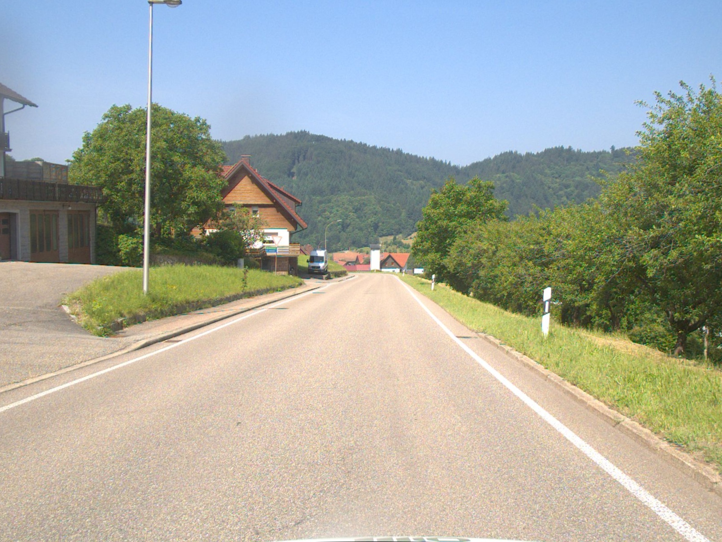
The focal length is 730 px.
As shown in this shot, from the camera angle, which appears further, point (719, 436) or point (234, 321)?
point (234, 321)

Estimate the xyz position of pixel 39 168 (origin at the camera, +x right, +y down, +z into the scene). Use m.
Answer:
(-21.09, -6.38, 48.07)

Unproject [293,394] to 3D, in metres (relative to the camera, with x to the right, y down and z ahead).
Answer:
(-0.82, 1.42, 8.81)

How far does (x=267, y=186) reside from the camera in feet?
248

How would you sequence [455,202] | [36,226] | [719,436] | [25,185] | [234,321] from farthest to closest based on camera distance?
[455,202], [36,226], [25,185], [234,321], [719,436]

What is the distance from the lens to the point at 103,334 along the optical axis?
630 inches

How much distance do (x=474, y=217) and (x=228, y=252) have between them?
20.3 metres

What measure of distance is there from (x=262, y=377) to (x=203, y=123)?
49883 mm

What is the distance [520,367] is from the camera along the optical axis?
11447 mm

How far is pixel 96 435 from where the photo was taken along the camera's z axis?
267 inches

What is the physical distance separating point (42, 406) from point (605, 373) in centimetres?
683

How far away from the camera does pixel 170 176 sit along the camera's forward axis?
5373cm

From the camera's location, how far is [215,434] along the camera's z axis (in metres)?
6.73

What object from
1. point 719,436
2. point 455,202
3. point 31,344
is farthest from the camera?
point 455,202

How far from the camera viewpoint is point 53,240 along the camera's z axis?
153ft

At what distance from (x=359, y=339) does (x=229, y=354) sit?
3.45m

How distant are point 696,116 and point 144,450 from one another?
486 inches

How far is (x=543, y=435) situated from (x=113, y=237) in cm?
5114

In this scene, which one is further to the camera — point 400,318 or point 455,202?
point 455,202

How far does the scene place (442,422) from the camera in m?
7.35

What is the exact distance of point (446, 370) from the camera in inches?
430

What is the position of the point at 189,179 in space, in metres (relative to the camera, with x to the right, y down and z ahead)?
(-12.77, -6.46, 54.42)

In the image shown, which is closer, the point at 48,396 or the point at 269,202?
the point at 48,396
